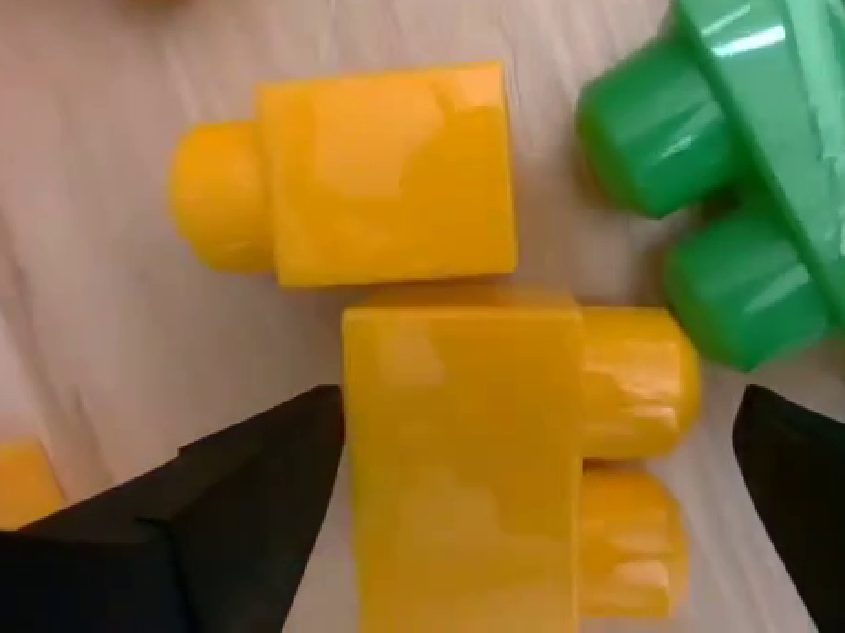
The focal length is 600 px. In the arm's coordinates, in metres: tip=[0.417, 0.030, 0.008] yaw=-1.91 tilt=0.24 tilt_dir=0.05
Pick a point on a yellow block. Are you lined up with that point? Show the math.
Yellow block: at (342, 193)
Spot straight below the gripper: (543, 407)
Error right in the picture: about -0.033 m
Error up in the picture: about 0.038 m
Picture right, in the arm's axes = (cos(yaw), sin(yaw)) = (cos(-1.91), sin(-1.91)) = (-0.333, -0.943)
Picture up, in the arm's axes = (-sin(yaw), cos(yaw)) = (0.943, -0.333)
Move = error right * picture right + error up * picture up = -0.033 * (-0.333, -0.943) + 0.038 * (0.943, -0.333) = (0.047, 0.018) m
New position = tip + move = (0.417, 0.030) + (0.047, 0.018) = (0.464, 0.048) m
Length of the move = sqrt(0.047^2 + 0.018^2) = 0.050 m
Lined up (within 0.02 m)? 0.050 >= 0.02, so no
